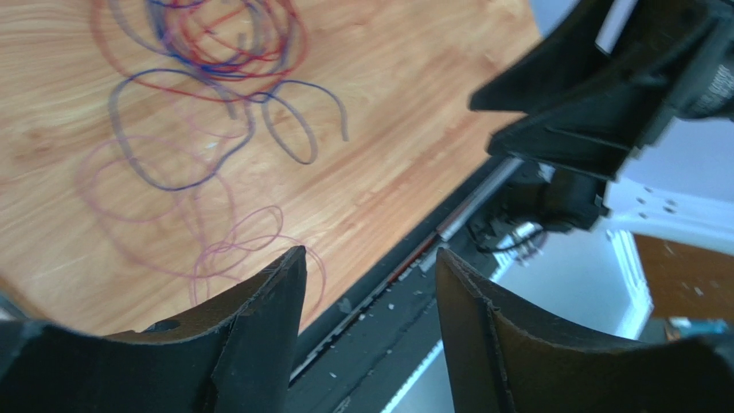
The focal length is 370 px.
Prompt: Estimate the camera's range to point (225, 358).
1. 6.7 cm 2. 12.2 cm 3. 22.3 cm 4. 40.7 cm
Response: 1

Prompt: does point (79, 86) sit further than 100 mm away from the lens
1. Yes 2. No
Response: 1

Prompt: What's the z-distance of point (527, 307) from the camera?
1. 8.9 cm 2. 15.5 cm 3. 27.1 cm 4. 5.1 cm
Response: 1

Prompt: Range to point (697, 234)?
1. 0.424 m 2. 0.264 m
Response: 1

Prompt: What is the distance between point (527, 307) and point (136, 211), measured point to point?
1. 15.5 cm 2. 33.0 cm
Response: 2

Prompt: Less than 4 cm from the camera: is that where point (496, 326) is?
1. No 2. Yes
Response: 1

